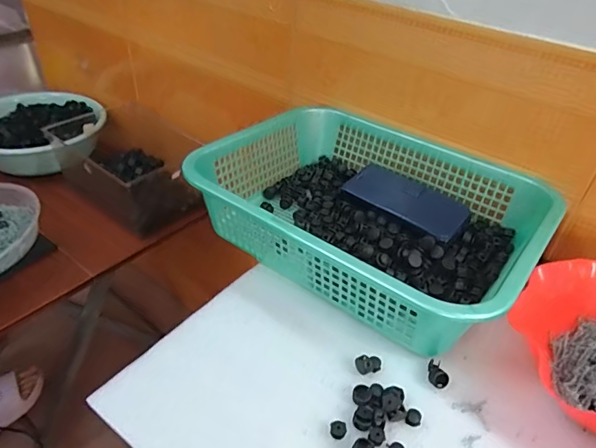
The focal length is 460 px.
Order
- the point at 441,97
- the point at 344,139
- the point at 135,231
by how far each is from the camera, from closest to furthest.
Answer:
the point at 441,97 → the point at 344,139 → the point at 135,231

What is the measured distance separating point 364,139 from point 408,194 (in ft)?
0.413

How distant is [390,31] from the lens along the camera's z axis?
603mm

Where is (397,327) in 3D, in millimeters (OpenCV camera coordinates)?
(96, 100, 442)

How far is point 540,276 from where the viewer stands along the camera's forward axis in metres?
0.485

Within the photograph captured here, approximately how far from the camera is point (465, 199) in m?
0.616

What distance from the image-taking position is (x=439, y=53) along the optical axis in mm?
585

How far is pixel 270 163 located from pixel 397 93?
20.3cm

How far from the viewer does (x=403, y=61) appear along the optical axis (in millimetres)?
614

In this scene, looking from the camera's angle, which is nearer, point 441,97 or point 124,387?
point 124,387

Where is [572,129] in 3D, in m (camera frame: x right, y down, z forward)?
(0.313, -0.108, 0.521)

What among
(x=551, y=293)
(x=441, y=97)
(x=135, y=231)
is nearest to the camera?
(x=551, y=293)

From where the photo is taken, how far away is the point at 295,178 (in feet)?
2.257

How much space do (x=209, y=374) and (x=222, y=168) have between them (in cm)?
27.0

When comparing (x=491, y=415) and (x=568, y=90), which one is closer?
(x=491, y=415)

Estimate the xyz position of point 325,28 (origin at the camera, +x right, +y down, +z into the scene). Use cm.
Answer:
(4.0, -28.1, 65.7)

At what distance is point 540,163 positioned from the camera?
55.9cm

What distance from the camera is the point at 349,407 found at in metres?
0.410

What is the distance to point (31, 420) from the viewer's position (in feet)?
3.443

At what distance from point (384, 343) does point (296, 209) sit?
232 mm

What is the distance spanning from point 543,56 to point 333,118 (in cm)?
28.9

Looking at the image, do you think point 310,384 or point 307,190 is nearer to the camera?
point 310,384

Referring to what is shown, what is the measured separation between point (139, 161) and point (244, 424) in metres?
0.769
